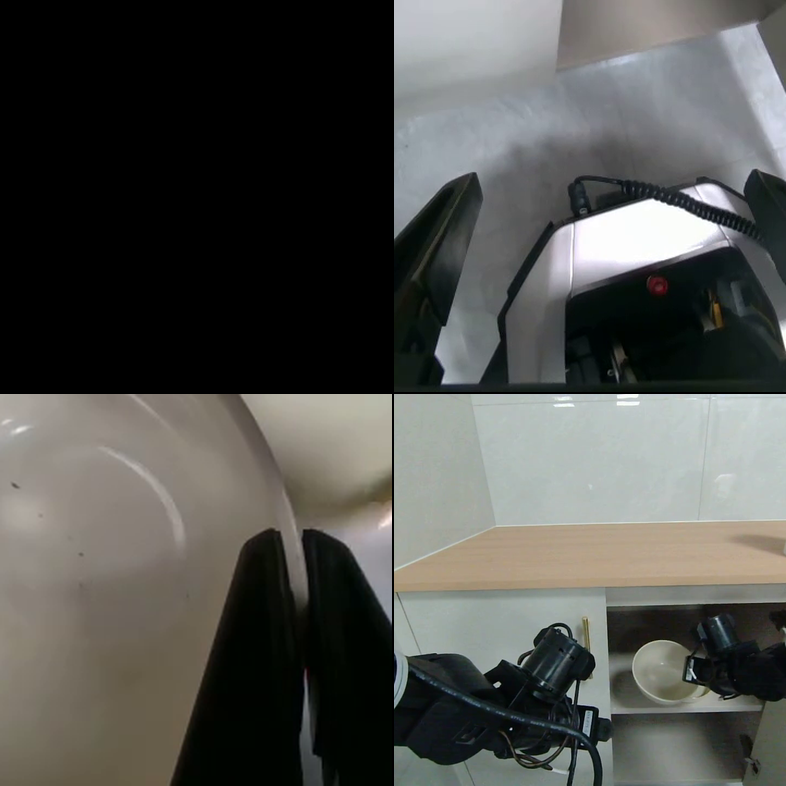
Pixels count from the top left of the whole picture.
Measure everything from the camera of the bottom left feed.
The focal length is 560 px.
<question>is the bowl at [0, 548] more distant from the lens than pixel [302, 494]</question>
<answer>No</answer>
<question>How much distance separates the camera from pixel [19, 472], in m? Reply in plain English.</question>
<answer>Pixel [19, 472] lies at roughly 0.179 metres from the camera.</answer>
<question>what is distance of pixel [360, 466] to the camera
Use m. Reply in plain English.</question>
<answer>Seen from the camera, pixel [360, 466] lies at a depth of 0.232 metres.</answer>
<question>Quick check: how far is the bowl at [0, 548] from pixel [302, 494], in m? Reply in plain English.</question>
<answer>The direct distance between the bowl at [0, 548] and pixel [302, 494] works out to 0.125 metres.</answer>
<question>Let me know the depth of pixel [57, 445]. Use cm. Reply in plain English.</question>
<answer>The distance from the camera to pixel [57, 445] is 17.4 centimetres.</answer>
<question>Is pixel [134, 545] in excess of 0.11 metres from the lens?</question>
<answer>Yes</answer>
